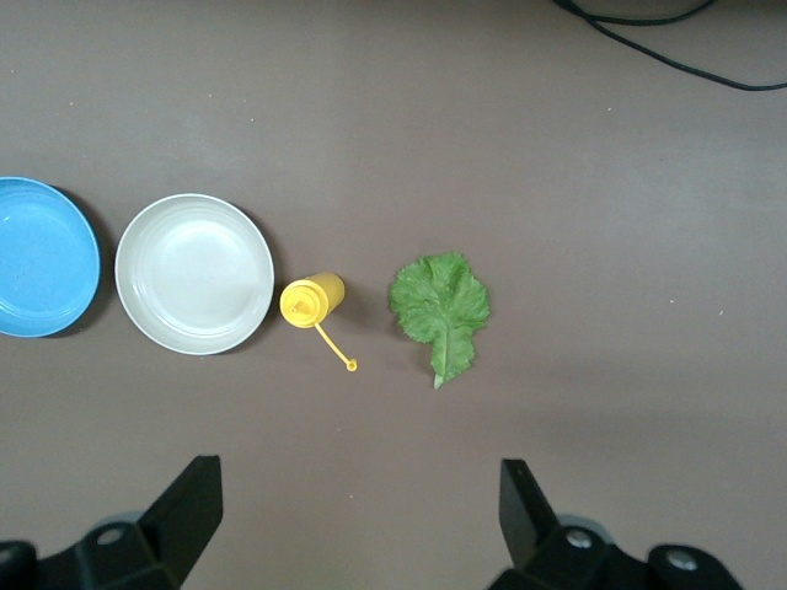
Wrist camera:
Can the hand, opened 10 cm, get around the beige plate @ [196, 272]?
no
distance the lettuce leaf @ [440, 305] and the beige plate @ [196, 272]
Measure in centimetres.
about 31.2 cm
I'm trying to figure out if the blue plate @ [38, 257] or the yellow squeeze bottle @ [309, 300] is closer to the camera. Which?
the yellow squeeze bottle
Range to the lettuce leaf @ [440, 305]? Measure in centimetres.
about 58.7 cm
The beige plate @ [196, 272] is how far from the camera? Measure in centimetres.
about 60.2 cm
